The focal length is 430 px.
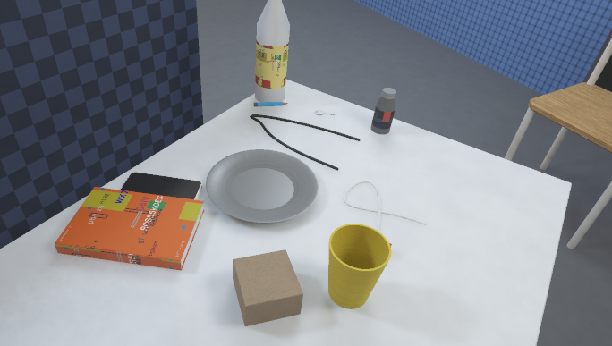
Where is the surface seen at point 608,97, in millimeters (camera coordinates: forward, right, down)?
(1843, 1235, -312)

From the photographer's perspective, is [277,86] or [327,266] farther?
[277,86]

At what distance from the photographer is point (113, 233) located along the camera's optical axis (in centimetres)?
66.2

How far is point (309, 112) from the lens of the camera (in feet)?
3.46

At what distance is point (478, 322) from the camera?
0.64 m

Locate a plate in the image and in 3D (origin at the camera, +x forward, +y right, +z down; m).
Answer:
[261,186], at (0.815, -0.085, 0.025)

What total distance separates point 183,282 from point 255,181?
0.840 feet

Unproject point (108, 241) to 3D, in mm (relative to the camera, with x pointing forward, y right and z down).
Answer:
(649, -305, 107)

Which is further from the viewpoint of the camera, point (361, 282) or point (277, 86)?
point (277, 86)

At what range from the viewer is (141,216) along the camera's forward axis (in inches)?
27.44

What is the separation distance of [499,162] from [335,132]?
35.9 cm

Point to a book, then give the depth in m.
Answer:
(132, 228), 0.675 m

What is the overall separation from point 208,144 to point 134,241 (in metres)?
0.31

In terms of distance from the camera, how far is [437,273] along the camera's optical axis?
2.299 ft

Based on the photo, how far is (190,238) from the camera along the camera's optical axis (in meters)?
0.69

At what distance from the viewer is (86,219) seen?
0.68 meters

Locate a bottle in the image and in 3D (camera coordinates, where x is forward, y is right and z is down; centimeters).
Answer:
(272, 44), at (96.9, -7.7, -29.1)

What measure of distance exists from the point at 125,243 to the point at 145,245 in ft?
0.10

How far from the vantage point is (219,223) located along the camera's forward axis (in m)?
0.73

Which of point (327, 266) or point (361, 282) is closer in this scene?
point (361, 282)
